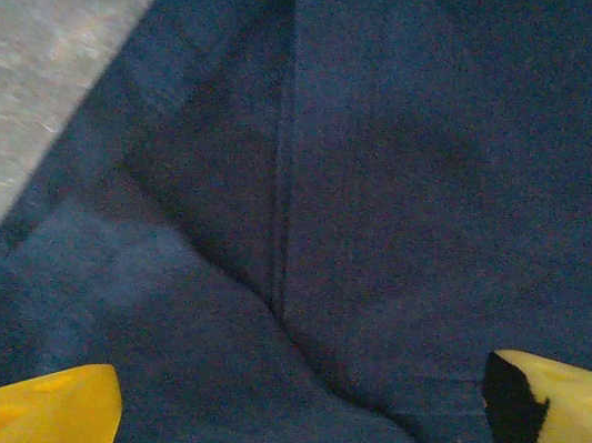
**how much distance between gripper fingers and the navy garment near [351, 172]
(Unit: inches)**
2.9in

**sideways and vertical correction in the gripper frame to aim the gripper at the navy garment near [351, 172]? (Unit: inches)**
right by 0.7in, then up by 0.8in

